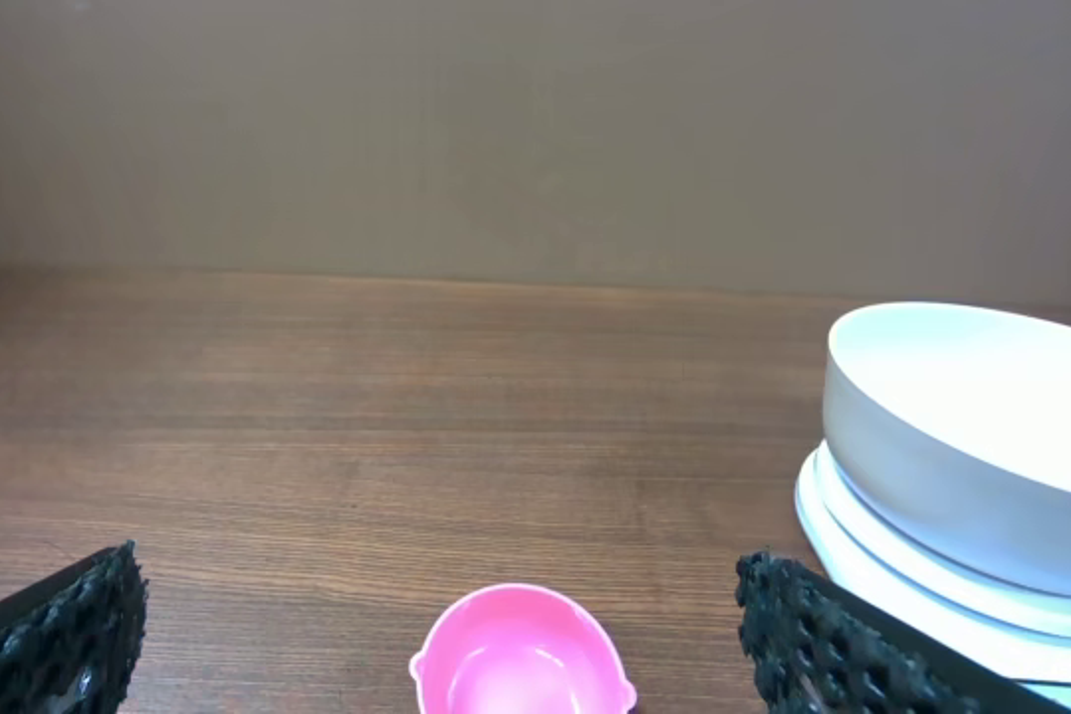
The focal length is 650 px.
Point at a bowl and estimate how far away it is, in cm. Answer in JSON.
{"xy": [516, 657], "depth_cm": 25.3}
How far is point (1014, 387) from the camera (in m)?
0.338
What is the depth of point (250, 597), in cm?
29.7
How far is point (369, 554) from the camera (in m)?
0.322
